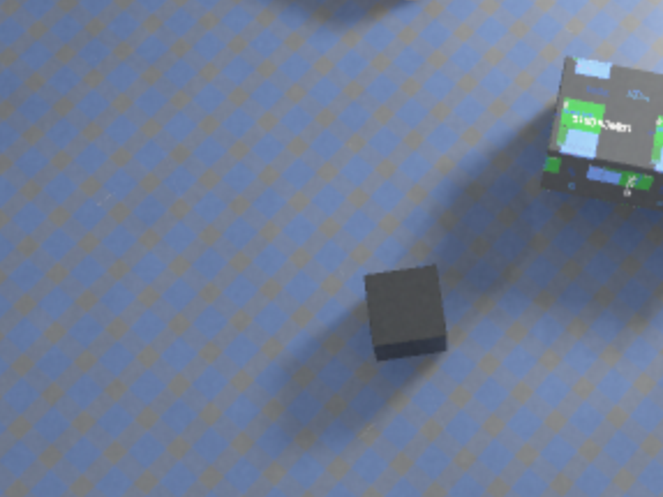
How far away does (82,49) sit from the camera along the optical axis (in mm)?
847

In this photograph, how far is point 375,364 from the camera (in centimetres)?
76.4

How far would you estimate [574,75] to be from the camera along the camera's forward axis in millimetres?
734

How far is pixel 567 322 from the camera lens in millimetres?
760

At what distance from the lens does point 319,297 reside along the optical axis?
2.561ft

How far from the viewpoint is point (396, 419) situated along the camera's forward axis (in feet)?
2.47
